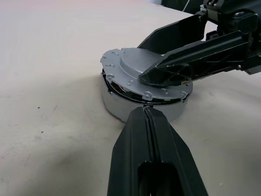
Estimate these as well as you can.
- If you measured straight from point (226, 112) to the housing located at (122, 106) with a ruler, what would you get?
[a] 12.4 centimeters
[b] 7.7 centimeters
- [a]
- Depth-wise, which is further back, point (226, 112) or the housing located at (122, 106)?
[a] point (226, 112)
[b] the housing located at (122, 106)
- [a]
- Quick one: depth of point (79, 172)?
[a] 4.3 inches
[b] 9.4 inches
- [a]
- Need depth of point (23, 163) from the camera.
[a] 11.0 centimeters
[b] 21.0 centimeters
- [a]
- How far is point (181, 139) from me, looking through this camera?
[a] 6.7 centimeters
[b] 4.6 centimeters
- [a]
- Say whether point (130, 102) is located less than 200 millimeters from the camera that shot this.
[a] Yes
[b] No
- [a]
